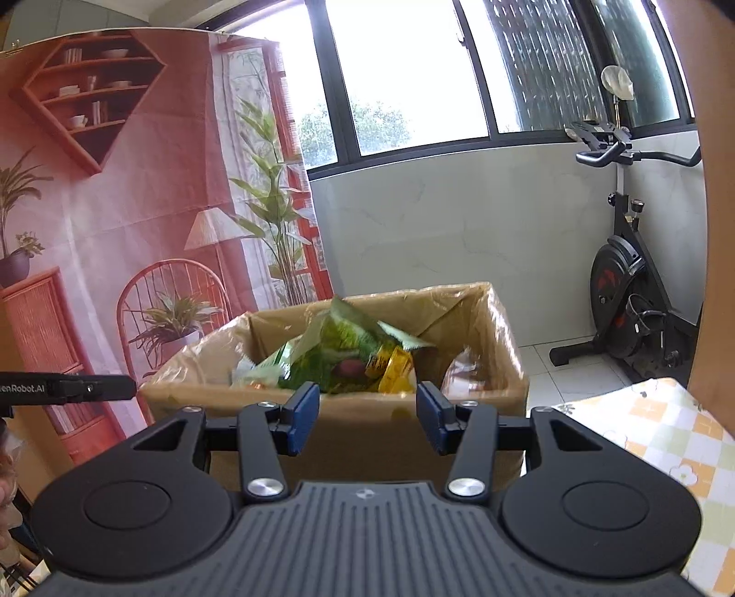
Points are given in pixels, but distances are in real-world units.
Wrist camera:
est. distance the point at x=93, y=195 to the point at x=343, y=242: 1.16 meters
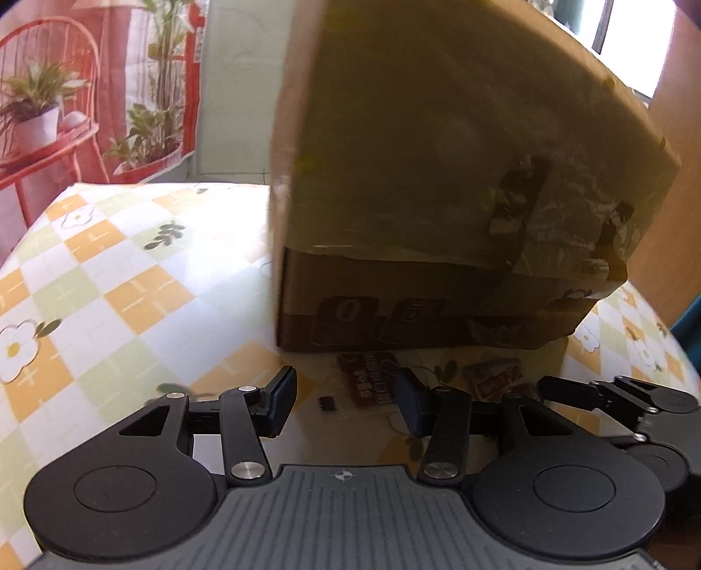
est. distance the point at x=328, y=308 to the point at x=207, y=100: 1.48 meters
